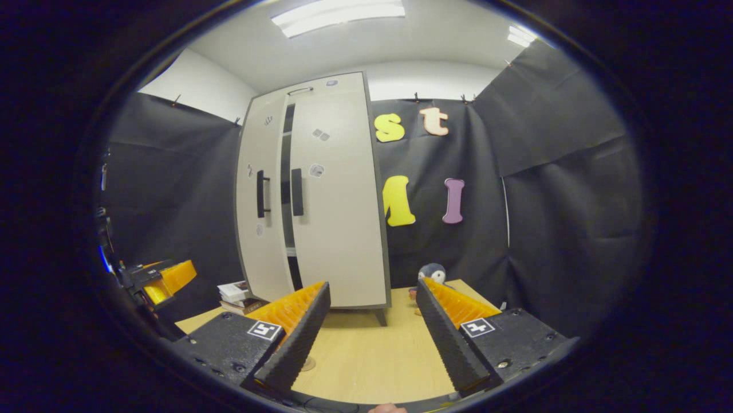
Measured in 3D, the distance from the point at (334, 272) to the point at (393, 292) is 24.5 inches.
The depth of the point at (362, 270) is 19.9 inches.
In the depth comparison of the point at (354, 180) and the point at (393, 292), the closer one is the point at (354, 180).
Seen from the camera, the point at (314, 222) lies at a depth of 19.7 inches.
